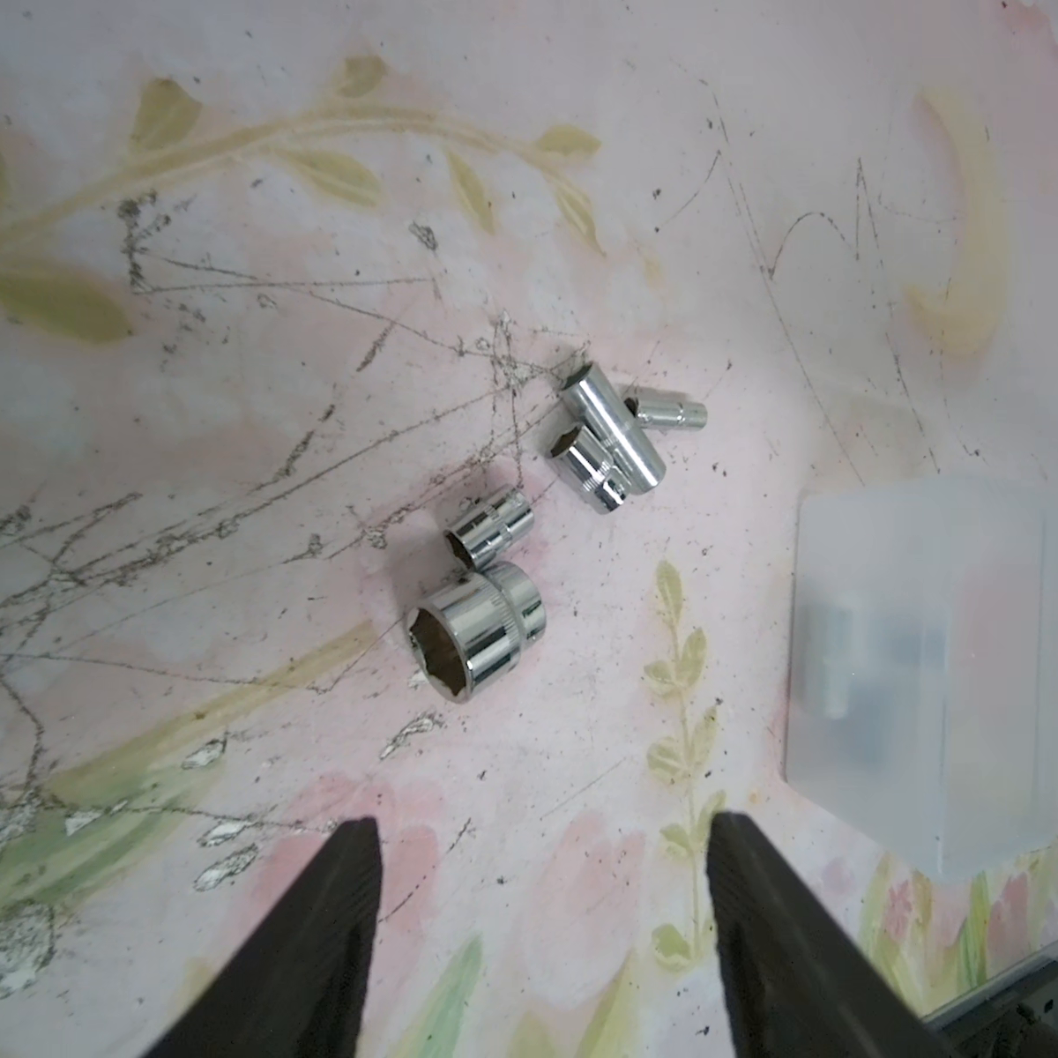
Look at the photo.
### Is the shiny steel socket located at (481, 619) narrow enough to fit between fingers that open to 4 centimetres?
yes

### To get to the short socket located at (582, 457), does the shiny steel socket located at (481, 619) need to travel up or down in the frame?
up

